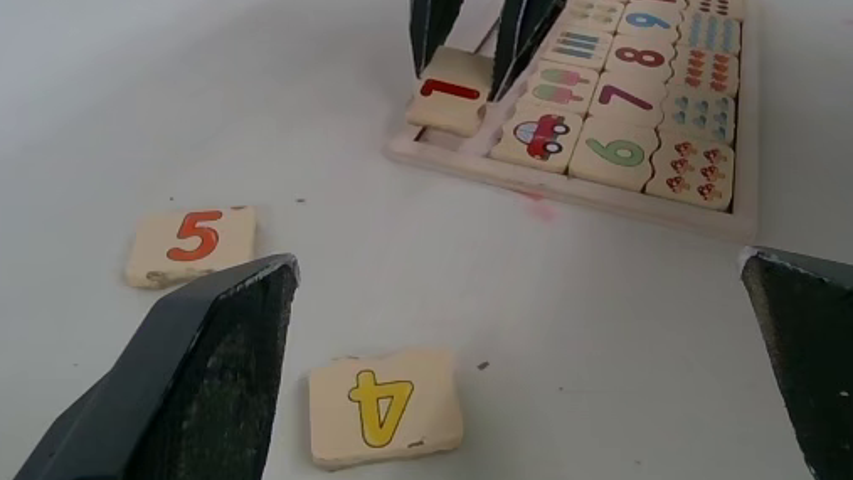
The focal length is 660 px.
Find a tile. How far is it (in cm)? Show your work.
Position in the image: (382, 408)
Endpoints: (310, 418), (456, 396)
Size in pixels = √((456 - 310)² + (418 - 396)²) = 148 px
Actual size ≈ 3.5 cm
Depth = focal length × actual size / size in pixels = 660 × 3.5 / 148 = 15.6 cm
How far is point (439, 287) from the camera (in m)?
0.192
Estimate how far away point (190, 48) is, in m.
0.286
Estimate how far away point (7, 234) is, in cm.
20.0
